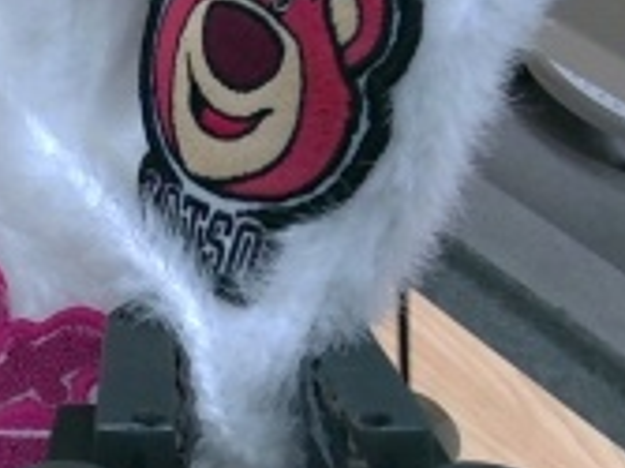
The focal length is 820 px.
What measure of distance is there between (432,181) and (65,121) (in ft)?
0.141

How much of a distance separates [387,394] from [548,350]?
4.465 ft

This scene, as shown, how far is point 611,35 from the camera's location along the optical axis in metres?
1.338

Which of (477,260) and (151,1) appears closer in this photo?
(151,1)

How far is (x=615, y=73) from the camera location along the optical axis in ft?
4.441

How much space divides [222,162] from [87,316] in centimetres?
2.6

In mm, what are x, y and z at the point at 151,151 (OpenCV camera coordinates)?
(-19, -10, 94)

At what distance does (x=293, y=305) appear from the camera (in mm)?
90

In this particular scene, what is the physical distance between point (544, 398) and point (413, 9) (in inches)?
16.43

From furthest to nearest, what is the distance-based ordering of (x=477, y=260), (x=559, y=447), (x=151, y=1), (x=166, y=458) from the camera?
(x=477, y=260), (x=559, y=447), (x=151, y=1), (x=166, y=458)

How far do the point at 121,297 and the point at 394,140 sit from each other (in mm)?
36

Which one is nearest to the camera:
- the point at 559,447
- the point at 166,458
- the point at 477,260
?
the point at 166,458

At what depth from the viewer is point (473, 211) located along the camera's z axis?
5.214ft

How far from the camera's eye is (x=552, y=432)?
1.480 feet

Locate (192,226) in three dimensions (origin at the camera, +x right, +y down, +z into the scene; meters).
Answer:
(-0.014, -0.001, 0.093)

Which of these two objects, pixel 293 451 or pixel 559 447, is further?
pixel 559 447

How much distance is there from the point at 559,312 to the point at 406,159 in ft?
4.701

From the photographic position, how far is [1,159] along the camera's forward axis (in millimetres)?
98

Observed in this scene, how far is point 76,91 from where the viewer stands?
96 mm

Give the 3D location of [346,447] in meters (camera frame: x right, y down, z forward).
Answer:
(0.003, 0.020, 0.076)

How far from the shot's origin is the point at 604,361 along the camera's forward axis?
1404mm

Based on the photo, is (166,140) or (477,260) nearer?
(166,140)

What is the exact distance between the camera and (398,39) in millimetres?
82
